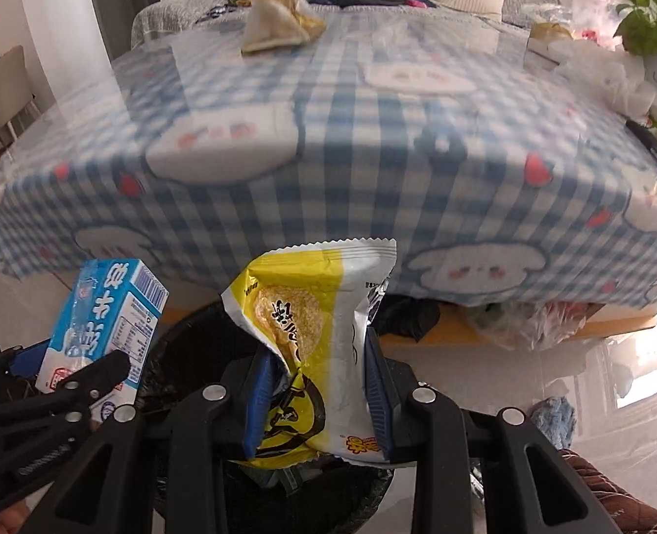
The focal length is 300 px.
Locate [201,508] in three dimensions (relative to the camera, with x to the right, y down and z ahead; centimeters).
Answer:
(-2.3, 4.4, 3.8)

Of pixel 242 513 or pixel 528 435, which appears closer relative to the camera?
pixel 528 435

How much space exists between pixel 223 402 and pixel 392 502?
1.615 ft

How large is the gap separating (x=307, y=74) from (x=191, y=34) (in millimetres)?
485

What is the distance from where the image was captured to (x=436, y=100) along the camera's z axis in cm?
17.7

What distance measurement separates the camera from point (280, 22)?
22.7 cm

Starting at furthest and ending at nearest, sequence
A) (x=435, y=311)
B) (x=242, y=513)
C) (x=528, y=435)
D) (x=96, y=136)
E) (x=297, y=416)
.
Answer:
1. (x=435, y=311)
2. (x=242, y=513)
3. (x=96, y=136)
4. (x=297, y=416)
5. (x=528, y=435)

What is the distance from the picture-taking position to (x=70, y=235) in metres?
0.23

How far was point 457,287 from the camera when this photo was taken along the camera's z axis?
247mm

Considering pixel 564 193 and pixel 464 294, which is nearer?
pixel 564 193

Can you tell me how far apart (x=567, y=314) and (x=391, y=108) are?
0.40m

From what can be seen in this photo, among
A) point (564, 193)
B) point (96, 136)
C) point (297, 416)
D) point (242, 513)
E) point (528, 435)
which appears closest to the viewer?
point (528, 435)

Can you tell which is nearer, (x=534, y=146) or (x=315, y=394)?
(x=315, y=394)

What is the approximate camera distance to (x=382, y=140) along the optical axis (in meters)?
0.15

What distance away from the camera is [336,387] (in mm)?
101

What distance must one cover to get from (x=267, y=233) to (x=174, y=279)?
13.4 centimetres

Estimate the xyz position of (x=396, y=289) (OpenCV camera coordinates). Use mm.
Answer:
(60, 20, 261)

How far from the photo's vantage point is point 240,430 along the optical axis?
0.07 meters

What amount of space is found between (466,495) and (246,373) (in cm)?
6.8

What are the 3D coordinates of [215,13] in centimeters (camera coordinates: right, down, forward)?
(-49.7, -112.3, 91.6)

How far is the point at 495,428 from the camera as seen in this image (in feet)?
0.21

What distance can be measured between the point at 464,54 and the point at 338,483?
52.2cm

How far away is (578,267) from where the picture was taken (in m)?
0.20
